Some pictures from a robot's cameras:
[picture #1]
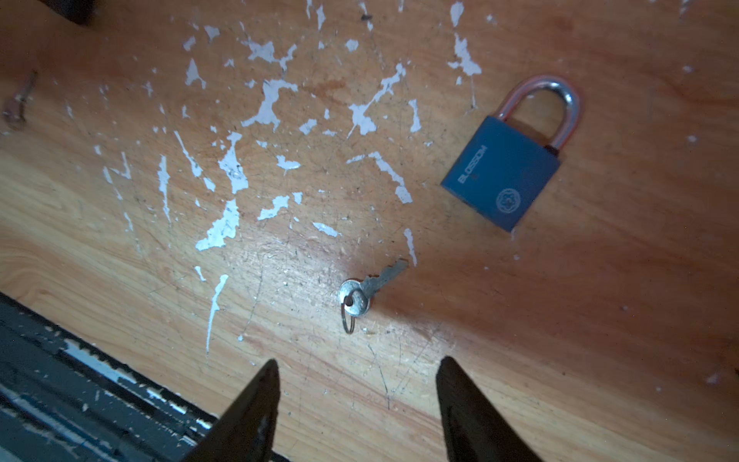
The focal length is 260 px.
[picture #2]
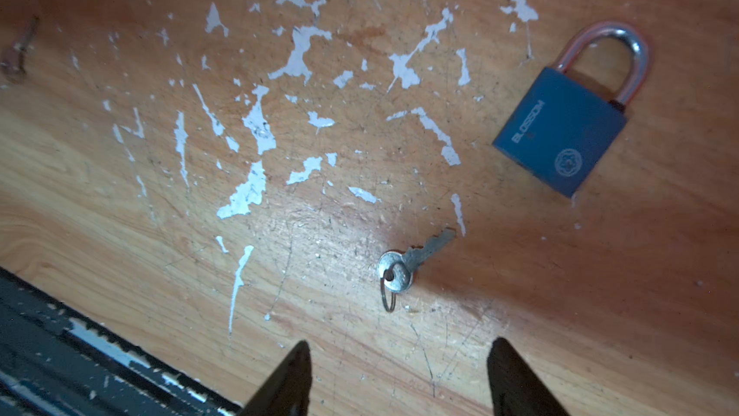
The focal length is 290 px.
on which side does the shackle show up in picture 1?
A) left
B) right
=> B
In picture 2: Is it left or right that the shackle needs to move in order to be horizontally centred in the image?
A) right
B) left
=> B
